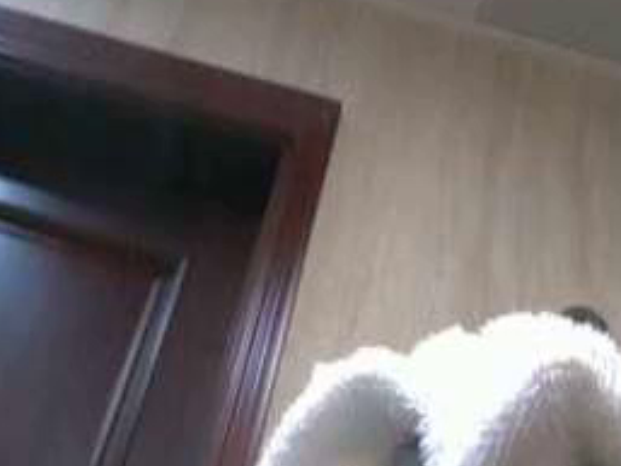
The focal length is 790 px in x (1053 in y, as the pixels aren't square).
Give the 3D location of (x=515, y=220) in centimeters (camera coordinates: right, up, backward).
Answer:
(31.3, 1.4, -116.8)

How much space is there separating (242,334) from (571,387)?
89.5 cm

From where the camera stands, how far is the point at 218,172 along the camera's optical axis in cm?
126.9

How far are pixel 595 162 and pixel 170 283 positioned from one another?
686 mm

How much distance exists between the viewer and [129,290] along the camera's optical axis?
3.985 ft

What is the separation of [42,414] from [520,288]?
26.27 inches

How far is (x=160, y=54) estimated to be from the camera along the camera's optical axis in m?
1.27

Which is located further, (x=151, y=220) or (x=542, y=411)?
(x=151, y=220)

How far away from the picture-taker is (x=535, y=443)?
16.3cm

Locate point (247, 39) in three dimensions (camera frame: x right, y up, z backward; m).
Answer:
(-0.101, 0.243, -1.337)

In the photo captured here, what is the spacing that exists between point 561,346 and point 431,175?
105.0 cm

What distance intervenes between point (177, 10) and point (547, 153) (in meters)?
0.64

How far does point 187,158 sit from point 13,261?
0.28m

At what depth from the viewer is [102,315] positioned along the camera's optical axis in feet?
3.92

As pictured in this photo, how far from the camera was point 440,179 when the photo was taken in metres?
1.20

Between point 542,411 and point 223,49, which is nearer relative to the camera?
point 542,411

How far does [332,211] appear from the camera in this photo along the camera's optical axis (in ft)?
3.83

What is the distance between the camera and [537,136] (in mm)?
1257

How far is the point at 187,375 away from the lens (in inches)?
45.18

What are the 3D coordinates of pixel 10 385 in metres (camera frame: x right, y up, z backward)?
(-0.400, -0.154, -1.135)
